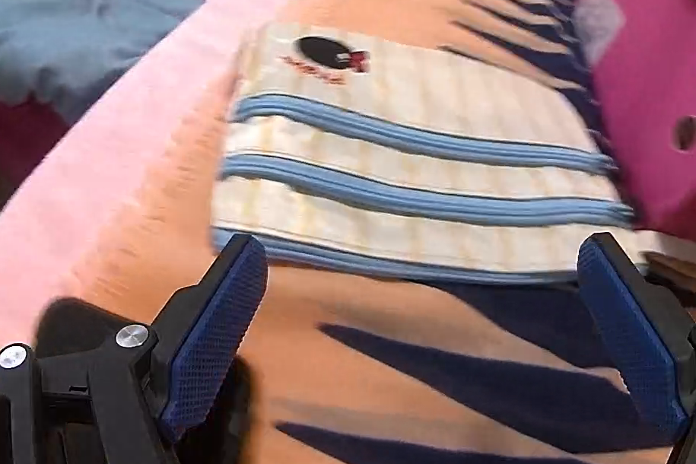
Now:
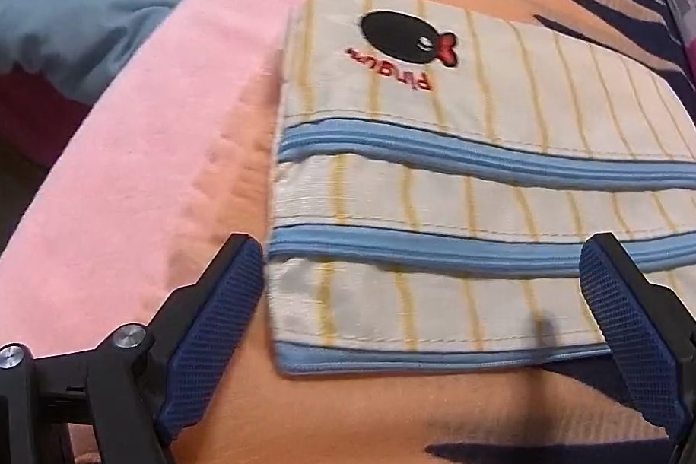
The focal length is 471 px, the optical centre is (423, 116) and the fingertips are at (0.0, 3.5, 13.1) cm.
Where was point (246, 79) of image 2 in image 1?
[214, 78]
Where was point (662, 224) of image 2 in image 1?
[536, 190]
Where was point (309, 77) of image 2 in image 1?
[256, 74]
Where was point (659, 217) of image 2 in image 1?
[534, 185]
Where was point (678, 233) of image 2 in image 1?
[550, 198]
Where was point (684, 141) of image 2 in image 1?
[564, 133]
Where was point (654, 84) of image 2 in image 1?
[543, 94]
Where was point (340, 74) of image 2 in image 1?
[276, 71]
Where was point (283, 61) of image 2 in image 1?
[240, 65]
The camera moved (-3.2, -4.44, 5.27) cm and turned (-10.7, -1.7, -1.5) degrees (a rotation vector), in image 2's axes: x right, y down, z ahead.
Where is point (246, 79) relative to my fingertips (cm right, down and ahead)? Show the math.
Match in image 1: (214, 78)
Lens distortion: significant, but it mostly cancels in the depth
With the camera's turn undone = (214, 78) rotated by (10.7, 1.7, 1.5) degrees = (226, -17)
Parallax in y = -17 − 79 = -96 px
Pixels from centre = -17 − 116 = -133 px
Depth = (focal length × move down − pixels from centre × move ahead) / parallax = (471 × (-4.44) − (-133) × 5.27) / (-96) = (-2091.24 − (-700.91)) / (-96) = -1390.33 / (-96) = 14.5 cm
Right of the camera ≈ -5.7 cm
Down from the camera ≈ -1.2 cm
From the fingertips = (right, down, depth) − fingertips = (-5.7, -1.2, 14.5) − (0.0, 3.5, 13.1) = (-5.7, -4.7, 1.4) cm
Between the fingers? no
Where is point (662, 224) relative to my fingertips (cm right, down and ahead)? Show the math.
Match in image 1: (536, 190)
Lens distortion: too large to triangulate
Depth ≈ 15.5 cm
Right of the camera ≈ 8.9 cm
Down from the camera ≈ 4.0 cm
From the fingertips = (right, down, depth) − fingertips = (8.9, 4.0, 15.5) − (0.0, 3.5, 13.1) = (8.9, 0.5, 2.4) cm
Between the fingers? no
